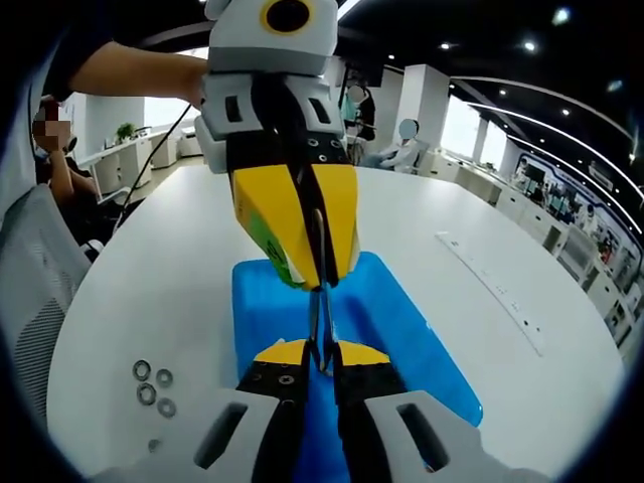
Estimate depth: the point at [382, 107].
144.1 inches
Please tell me the depth of the point at [411, 141] as seen from the camera.
80.4 inches
For the point at [502, 252] and the point at [499, 295], how much farther from the camera is the first?
4.9 inches
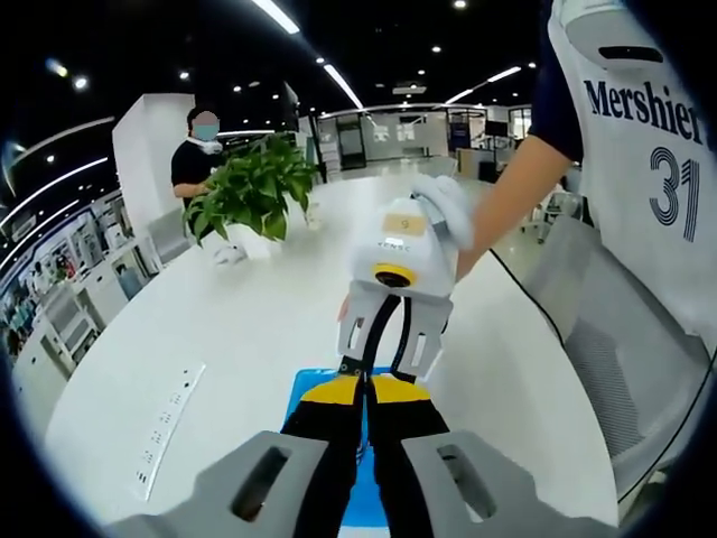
Estimate depth: the point at [409, 149].
216.4 inches
Please tell me the depth of the point at [541, 297] as seen from the camera.
13.6 inches
For the point at [179, 237] and the point at [458, 386], how much farther from the camera is the first?
62.5 inches
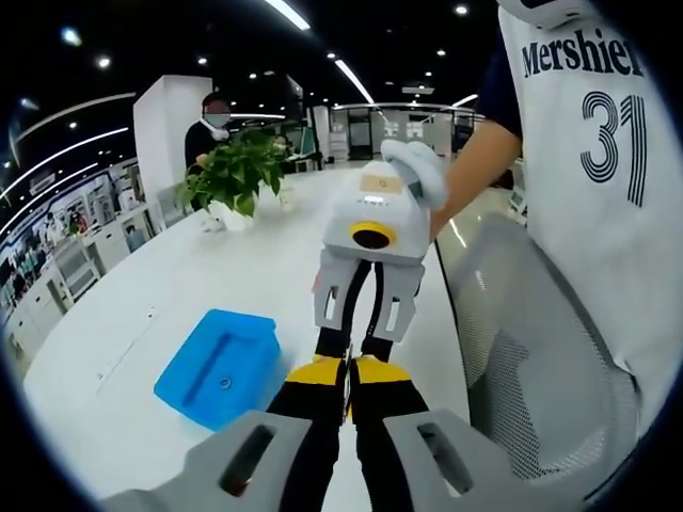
Estimate depth: the point at [399, 194].
4.9 inches
Please tell me the depth of the point at [178, 158] as seen from the camera.
87.8 inches
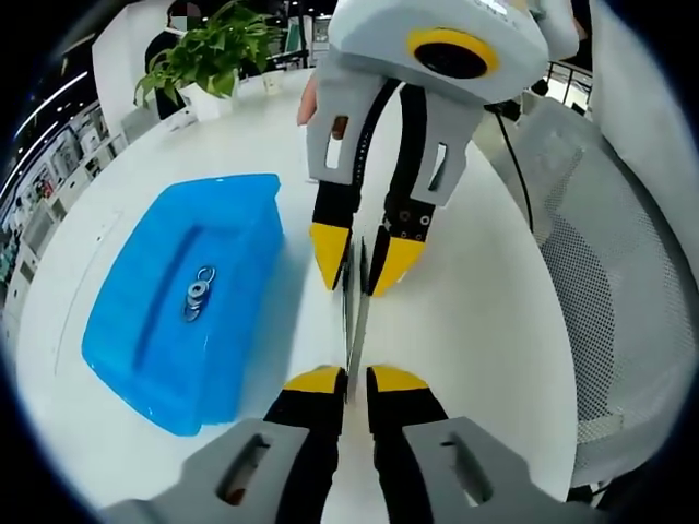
Estimate depth: the point at [184, 258].
6.6 inches
Please tell me the depth of the point at [285, 186] as seen from the camera.
9.0 inches
